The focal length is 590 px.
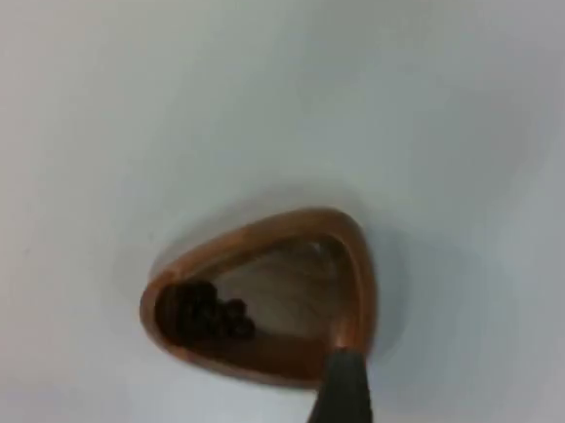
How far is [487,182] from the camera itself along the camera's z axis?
258 millimetres

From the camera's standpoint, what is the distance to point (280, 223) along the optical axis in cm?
24.0

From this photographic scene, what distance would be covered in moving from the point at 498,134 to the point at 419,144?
34 millimetres

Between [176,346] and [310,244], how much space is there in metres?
0.07

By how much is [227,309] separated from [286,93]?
9.5 cm

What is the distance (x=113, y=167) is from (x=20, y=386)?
0.10m

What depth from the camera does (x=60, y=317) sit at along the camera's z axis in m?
0.26

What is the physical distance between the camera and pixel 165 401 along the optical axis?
10.30 inches

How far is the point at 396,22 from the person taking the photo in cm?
25.1

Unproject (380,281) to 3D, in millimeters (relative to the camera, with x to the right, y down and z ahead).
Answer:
(43, 31, 260)

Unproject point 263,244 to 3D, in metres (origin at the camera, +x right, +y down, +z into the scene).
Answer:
(-0.007, 0.013, 0.237)

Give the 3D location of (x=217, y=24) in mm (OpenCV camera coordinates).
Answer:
(-27, -77, 248)

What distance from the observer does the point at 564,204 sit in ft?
0.85

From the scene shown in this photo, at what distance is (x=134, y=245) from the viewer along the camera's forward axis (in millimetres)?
256

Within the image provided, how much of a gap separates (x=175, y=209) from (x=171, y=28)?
0.243 feet

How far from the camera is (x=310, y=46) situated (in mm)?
250

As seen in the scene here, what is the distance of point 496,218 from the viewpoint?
26.0 cm

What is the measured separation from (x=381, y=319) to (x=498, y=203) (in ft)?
0.23

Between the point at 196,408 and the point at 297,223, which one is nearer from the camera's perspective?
the point at 297,223
